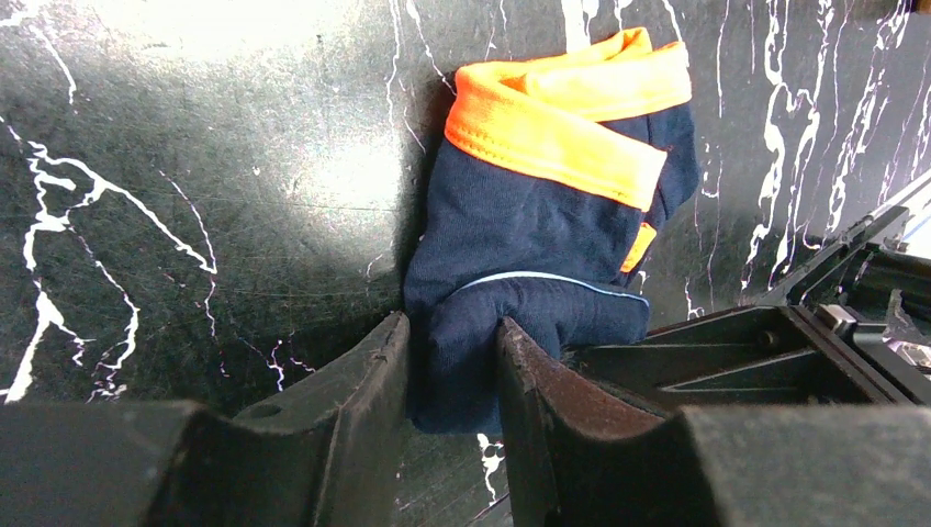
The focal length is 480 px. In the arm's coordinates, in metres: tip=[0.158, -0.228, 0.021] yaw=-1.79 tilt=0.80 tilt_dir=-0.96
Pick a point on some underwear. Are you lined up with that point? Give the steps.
Underwear: pixel (528, 220)
Where the gripper would land, going straight down: (449, 324)
Error right in the picture ≈ 0.023 m
Error up in the picture ≈ 0.032 m
Picture right, in the arm's axes = (cos(yaw), sin(yaw)) = (cos(-1.79), sin(-1.79)) = (-0.217, -0.976)
Picture up, in the arm's axes = (-sin(yaw), cos(yaw)) = (0.976, -0.217)
Move = error right × picture right + error up × picture up = 0.023 × (-0.217, -0.976) + 0.032 × (0.976, -0.217) = (0.026, -0.029) m
New position = tip + move = (0.158, -0.228) + (0.026, -0.029) = (0.184, -0.257) m
Distance to move = √(0.026² + (-0.029)²) = 0.039 m
Lined up (within 0.02 m)? 0.039 ≥ 0.02, so no
